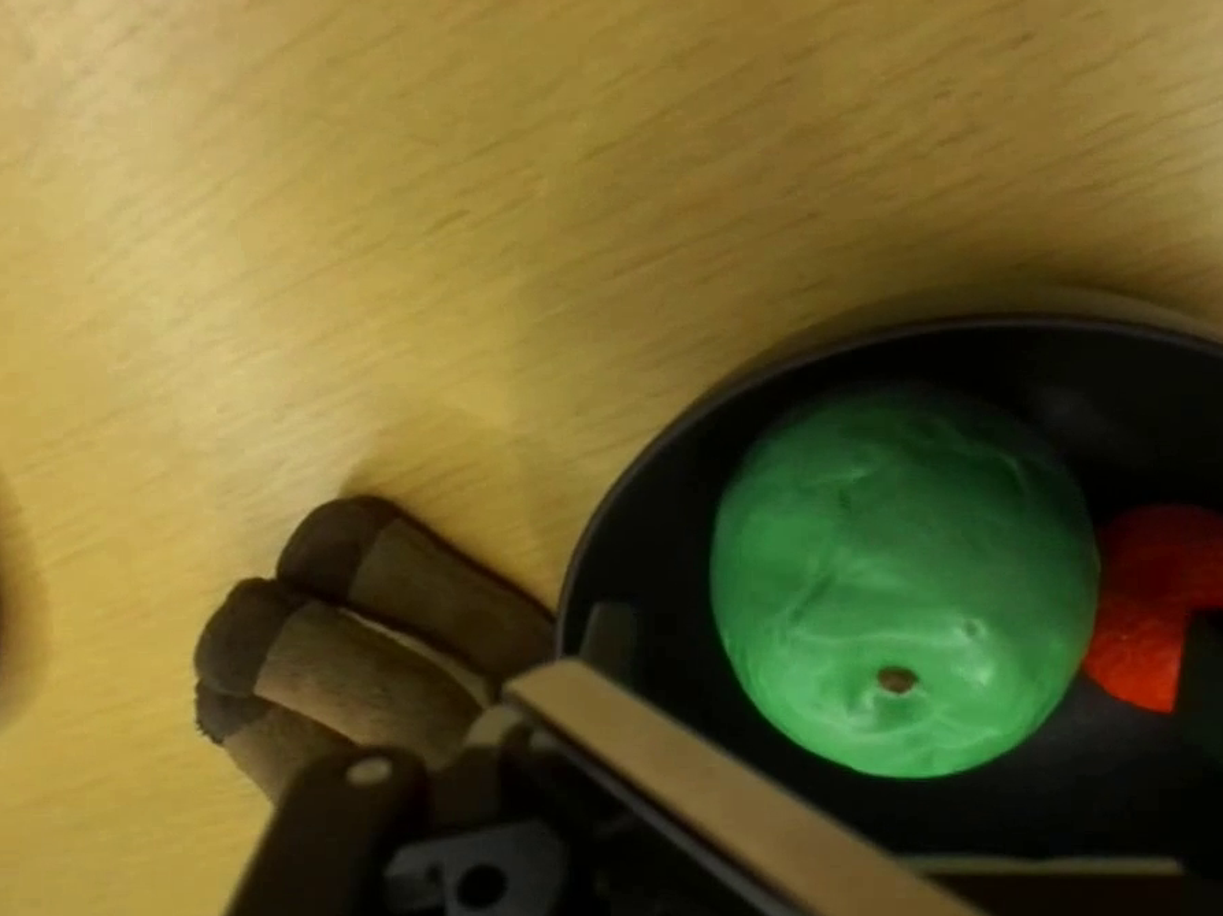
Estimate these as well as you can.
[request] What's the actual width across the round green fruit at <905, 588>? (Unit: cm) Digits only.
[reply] 7
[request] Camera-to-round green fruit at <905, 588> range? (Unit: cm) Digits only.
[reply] 17
